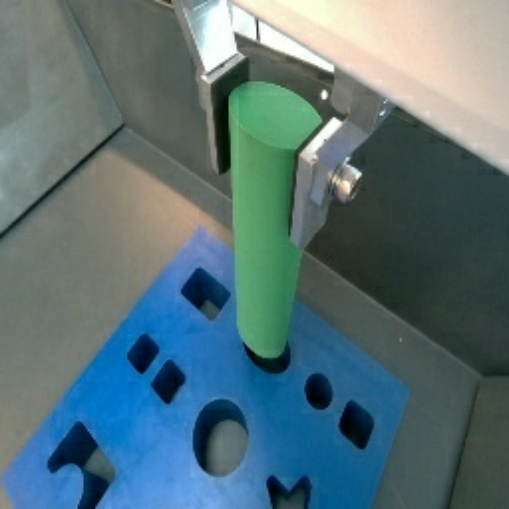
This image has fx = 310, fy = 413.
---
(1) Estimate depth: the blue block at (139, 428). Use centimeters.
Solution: 24.5 centimetres
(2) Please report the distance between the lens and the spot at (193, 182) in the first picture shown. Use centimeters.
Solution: 43.7 centimetres
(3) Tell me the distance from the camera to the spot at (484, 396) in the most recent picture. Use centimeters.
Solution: 27.9 centimetres
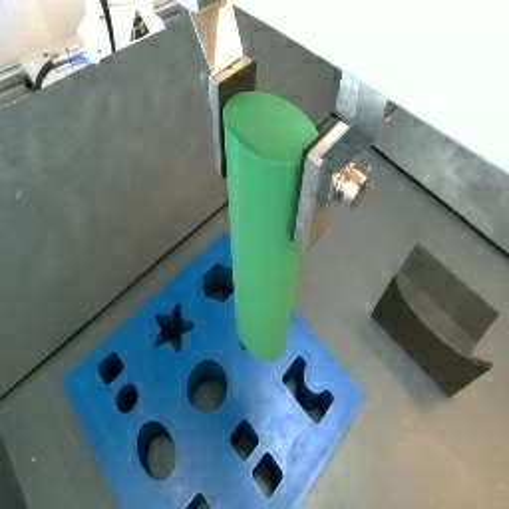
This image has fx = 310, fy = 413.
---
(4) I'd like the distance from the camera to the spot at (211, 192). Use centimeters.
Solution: 49.1 centimetres
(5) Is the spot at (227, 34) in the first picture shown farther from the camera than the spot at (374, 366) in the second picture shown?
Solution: No
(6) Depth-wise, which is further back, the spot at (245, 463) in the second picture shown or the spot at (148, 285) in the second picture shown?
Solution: The spot at (148, 285) in the second picture shown
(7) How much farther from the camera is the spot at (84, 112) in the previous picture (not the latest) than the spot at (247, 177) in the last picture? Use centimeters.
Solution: 33.8 centimetres
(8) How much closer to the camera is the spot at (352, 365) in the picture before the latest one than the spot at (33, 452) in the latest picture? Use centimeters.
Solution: 7.9 centimetres
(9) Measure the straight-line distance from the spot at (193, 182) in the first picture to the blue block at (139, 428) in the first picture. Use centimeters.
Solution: 26.4 centimetres
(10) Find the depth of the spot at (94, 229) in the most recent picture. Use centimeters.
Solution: 39.8 centimetres
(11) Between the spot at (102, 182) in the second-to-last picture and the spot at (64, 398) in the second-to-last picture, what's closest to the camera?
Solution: The spot at (64, 398) in the second-to-last picture
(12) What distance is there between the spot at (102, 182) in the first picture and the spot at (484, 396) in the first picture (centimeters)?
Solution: 48.9 centimetres
